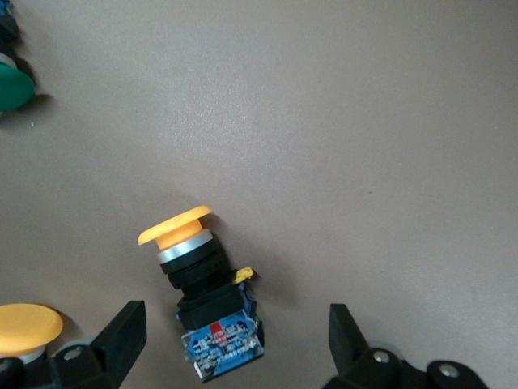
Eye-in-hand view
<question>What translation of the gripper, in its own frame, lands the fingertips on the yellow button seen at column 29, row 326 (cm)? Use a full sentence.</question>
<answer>The arm brings its fingertips to the yellow button seen at column 29, row 326 by translating the gripper 10.7cm left, 0.6cm down and 0.5cm back.</answer>
